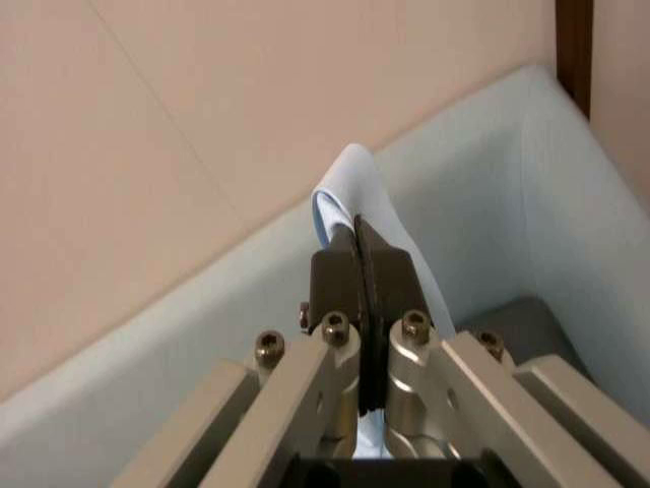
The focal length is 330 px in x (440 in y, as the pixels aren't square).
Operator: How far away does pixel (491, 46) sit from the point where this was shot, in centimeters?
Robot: Depth: 64.1 cm.
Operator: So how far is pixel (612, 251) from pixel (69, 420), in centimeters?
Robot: They're about 129.4 cm apart.
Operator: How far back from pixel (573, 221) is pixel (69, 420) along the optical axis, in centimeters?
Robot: About 42.0 cm further away.
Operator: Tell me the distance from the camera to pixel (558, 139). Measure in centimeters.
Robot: It's 55.2 cm away.
